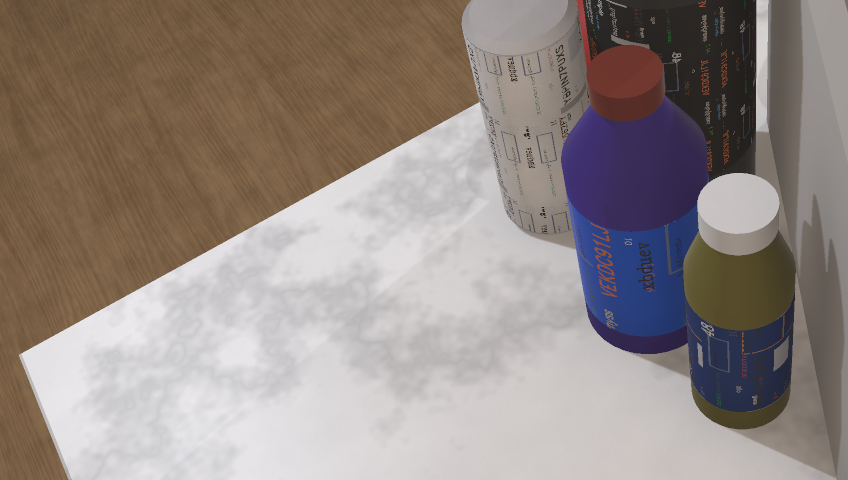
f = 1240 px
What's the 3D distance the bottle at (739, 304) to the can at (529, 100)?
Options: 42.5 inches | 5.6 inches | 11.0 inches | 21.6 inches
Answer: 5.6 inches
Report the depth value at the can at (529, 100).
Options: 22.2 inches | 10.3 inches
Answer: 22.2 inches
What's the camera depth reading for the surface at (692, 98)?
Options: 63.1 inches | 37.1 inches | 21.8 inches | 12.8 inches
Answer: 21.8 inches
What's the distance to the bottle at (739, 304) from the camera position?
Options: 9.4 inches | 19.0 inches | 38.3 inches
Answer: 19.0 inches
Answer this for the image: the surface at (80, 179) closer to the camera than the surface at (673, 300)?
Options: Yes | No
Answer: No
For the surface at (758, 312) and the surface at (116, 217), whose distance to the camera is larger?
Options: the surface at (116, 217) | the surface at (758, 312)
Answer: the surface at (116, 217)
